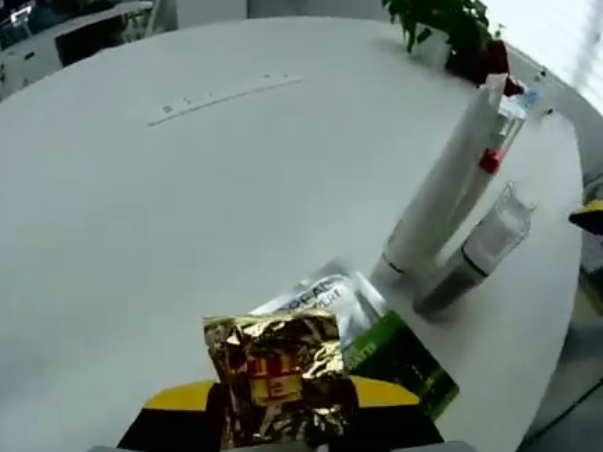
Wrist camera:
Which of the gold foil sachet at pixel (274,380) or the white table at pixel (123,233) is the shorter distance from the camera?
the gold foil sachet
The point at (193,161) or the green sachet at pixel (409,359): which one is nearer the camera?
the green sachet at pixel (409,359)
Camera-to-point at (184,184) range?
11.4 inches
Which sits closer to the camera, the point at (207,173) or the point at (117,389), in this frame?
the point at (117,389)
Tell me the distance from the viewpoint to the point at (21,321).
6.4 inches
